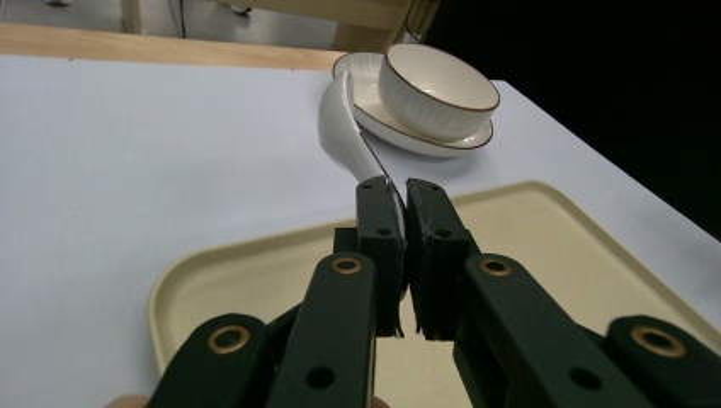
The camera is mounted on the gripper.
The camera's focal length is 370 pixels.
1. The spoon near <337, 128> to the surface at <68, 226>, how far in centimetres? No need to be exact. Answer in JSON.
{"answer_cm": 16}
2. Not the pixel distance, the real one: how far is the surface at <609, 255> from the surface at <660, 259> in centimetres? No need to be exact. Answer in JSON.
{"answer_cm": 9}
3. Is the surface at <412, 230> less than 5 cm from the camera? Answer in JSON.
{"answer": false}
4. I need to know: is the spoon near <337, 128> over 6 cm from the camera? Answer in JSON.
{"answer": true}
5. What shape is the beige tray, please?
Rectangular with rounded corners
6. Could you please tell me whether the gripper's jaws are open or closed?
Mostly closed
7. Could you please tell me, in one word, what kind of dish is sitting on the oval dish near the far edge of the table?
Bowl
